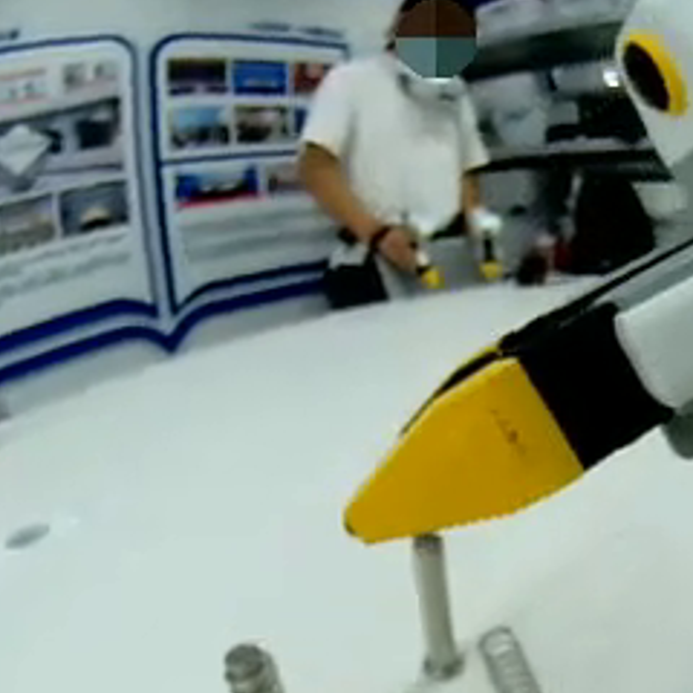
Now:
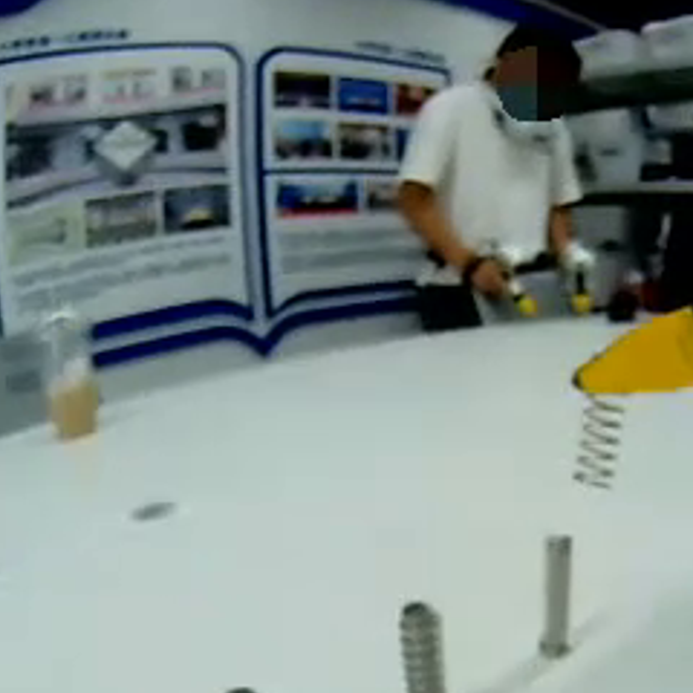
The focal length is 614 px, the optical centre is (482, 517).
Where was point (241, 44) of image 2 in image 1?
[133, 35]
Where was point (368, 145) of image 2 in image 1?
[266, 128]
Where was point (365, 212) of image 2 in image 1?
[266, 196]
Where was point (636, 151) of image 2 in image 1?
[542, 114]
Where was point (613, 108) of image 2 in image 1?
[517, 72]
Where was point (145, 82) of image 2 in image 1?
[37, 82]
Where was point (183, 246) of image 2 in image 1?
[82, 248]
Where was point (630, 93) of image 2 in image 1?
[535, 55]
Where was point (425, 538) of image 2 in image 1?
[303, 543]
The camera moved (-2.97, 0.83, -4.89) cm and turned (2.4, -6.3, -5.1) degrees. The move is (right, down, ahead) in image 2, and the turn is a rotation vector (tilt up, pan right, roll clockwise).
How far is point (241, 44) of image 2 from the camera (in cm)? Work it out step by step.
Match in image 1: (133, 35)
Lens distortion: too large to triangulate
Depth ≈ 165.2 cm
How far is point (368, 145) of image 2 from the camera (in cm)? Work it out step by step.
Match in image 1: (266, 128)
Lens distortion: too large to triangulate
Depth ≈ 219.3 cm
